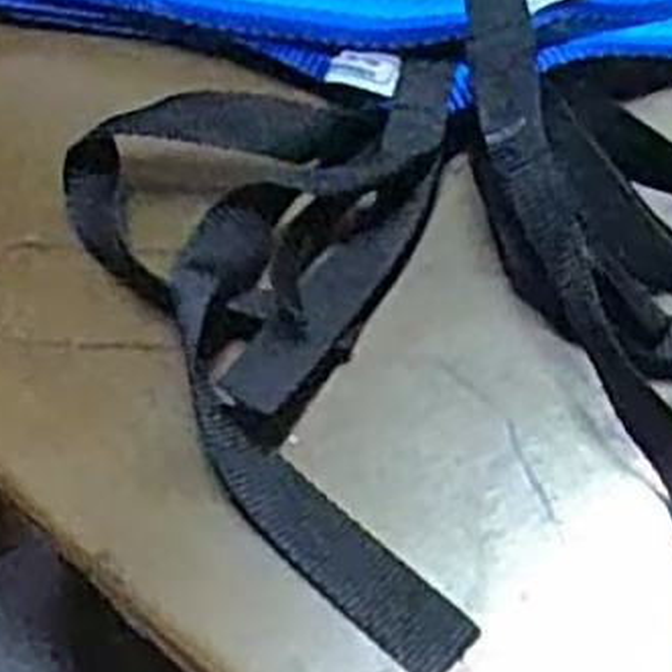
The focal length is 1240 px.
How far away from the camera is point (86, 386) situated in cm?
31.4

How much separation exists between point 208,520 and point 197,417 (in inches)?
0.99

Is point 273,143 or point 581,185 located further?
point 273,143

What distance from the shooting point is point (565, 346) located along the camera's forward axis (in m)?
0.295

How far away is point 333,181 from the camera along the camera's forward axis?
1.046 feet

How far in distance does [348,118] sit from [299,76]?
0.027m

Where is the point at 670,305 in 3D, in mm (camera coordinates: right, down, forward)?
(78, -7, 286)

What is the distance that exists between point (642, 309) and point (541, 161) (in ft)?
0.139

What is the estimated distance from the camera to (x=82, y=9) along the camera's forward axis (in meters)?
0.378

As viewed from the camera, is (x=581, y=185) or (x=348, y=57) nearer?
(x=581, y=185)

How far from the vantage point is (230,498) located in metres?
0.291

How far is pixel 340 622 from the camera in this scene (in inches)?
10.75

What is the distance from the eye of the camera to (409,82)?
327 millimetres

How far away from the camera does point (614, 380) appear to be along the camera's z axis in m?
0.290

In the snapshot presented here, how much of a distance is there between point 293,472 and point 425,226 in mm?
72

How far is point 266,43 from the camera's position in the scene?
0.352 meters

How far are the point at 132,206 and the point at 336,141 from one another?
0.056m

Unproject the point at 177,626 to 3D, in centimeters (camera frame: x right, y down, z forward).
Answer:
(-3.5, 6.5, 28.4)

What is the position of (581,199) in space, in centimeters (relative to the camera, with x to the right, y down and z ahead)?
(5.8, -3.2, 28.9)

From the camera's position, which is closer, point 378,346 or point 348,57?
point 378,346

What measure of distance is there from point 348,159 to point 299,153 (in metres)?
0.014
